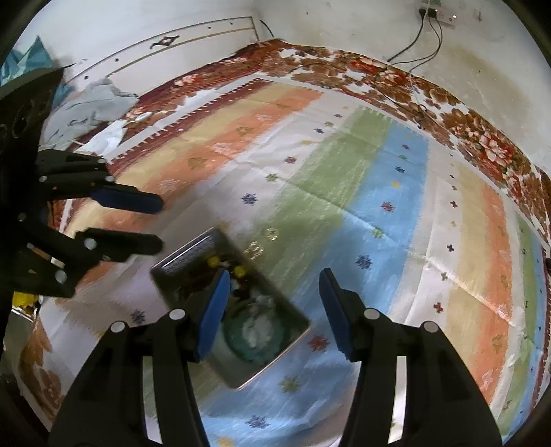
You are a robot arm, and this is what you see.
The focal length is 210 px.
1. Compute the depth of the spot at pixel (x=333, y=144) in camera coordinates. In meters, please.
about 0.399 m
2. Find the distance between the spot at pixel (x=399, y=95) and the camera. In meters, please.
about 0.587 m
3. depth check: the spot at pixel (x=382, y=237) beyond the spot at pixel (x=405, y=344)?
yes
4. At what distance from the camera does the spot at pixel (x=278, y=197) appear in meters?
about 0.322 m
